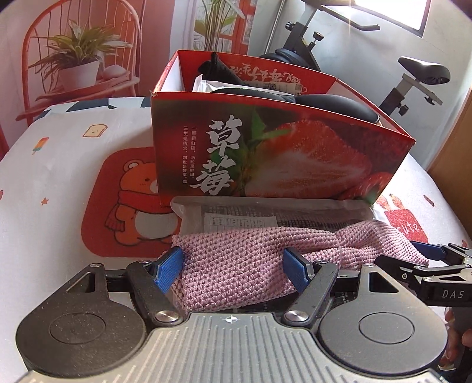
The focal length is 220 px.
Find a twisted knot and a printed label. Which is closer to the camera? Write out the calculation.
Twisted knot: pixel (265, 253), depth ≈ 15.4 cm
Printed label: pixel (236, 222), depth ≈ 20.8 cm
Depths: 15.4 < 20.8
Closer to the camera: twisted knot
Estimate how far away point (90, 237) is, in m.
0.20
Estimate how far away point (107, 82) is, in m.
0.59
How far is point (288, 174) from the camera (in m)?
0.22
